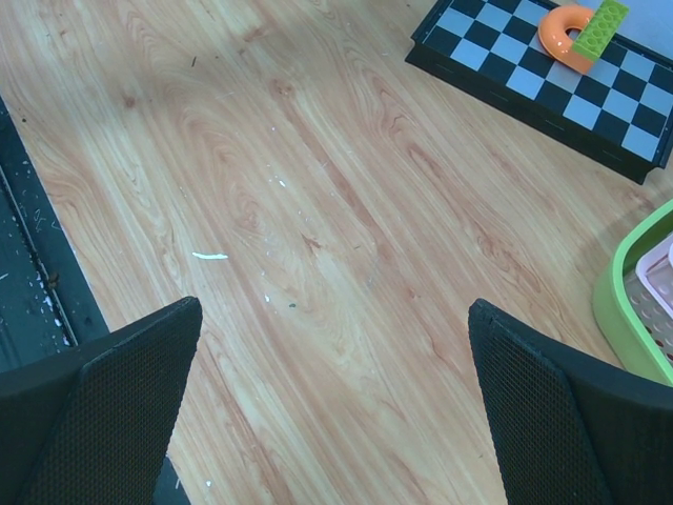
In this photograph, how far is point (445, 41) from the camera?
518mm

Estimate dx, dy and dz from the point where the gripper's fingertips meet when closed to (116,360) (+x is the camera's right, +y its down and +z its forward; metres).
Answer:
(-0.046, 0.004, -0.051)

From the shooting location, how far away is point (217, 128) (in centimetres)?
50.0

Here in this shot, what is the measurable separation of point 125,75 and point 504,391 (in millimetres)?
548

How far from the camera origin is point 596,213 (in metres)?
0.49

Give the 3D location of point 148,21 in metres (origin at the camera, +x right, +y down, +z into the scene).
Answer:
(-0.227, -0.279, 0.549)

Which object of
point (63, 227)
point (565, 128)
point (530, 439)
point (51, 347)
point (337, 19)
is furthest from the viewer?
point (337, 19)

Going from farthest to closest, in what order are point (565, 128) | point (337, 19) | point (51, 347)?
point (337, 19) → point (565, 128) → point (51, 347)

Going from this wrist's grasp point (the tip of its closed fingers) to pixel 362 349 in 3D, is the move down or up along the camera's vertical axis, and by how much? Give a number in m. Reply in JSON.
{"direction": "down", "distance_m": 0.072}

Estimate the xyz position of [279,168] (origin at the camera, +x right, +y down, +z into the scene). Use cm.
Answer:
(-6.1, -9.0, 48.8)

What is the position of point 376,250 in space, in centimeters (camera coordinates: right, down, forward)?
(4.1, -0.2, 46.0)

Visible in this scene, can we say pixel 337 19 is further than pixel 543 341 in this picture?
Yes

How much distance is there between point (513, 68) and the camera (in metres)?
0.51

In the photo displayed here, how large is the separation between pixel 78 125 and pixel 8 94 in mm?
89

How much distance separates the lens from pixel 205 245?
1.482 feet

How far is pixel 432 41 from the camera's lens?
517mm

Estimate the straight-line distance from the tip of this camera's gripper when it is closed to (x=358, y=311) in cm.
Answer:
29.1

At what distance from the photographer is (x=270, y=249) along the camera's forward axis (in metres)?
0.46

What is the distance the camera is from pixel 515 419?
106 mm

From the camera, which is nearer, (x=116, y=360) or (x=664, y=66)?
(x=116, y=360)

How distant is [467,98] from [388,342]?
310mm

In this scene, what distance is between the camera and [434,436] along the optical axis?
400 mm

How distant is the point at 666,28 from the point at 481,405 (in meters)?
0.51

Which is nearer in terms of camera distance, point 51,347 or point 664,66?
point 51,347

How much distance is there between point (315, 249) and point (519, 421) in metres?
0.36

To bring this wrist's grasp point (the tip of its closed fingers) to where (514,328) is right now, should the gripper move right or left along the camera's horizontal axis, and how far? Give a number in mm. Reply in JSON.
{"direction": "right", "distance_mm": 46}

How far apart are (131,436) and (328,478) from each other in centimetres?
31.9
